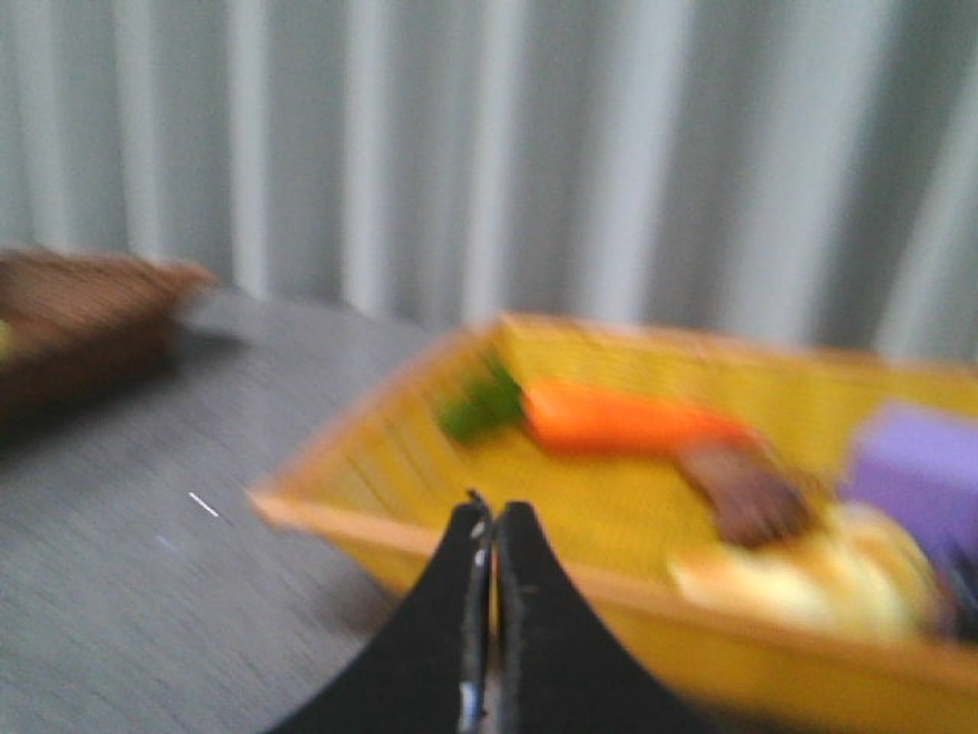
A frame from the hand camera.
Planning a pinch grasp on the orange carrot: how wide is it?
about 35 millimetres
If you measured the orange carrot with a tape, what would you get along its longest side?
about 131 millimetres
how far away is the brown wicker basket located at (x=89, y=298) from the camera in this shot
about 650 millimetres
